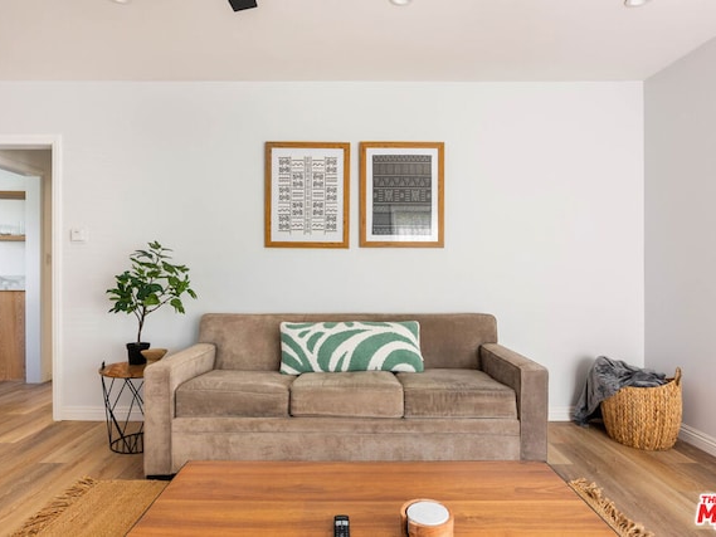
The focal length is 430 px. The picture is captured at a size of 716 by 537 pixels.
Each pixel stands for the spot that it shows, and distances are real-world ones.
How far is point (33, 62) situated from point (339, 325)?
2.69m

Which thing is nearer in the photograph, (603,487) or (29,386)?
(603,487)

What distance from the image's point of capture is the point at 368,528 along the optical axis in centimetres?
115

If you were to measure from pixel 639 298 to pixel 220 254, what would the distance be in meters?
3.09

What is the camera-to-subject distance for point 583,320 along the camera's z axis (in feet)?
10.5

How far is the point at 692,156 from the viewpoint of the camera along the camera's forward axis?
2762 millimetres

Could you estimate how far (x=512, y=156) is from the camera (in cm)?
320

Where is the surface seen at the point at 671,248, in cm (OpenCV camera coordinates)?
(211, -13, 293)

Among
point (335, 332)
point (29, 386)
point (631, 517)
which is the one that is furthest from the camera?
point (29, 386)

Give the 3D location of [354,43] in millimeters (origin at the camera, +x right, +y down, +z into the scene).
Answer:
(-25, -1369, 2623)

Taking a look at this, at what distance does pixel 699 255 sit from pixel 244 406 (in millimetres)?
2858

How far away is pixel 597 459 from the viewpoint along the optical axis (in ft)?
8.22

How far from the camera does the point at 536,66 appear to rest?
2.93 meters

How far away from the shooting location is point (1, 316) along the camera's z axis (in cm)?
427

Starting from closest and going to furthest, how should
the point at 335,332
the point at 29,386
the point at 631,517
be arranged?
the point at 631,517 → the point at 335,332 → the point at 29,386

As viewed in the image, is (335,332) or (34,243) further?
(34,243)

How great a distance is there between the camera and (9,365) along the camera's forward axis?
4271 mm

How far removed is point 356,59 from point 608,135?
76.1 inches

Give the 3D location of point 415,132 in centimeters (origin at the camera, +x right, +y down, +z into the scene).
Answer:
(42, -100, 318)

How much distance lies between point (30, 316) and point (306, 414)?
11.8 ft

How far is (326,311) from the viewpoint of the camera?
317cm

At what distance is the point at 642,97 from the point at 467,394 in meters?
2.62

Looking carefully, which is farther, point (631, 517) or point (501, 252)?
point (501, 252)
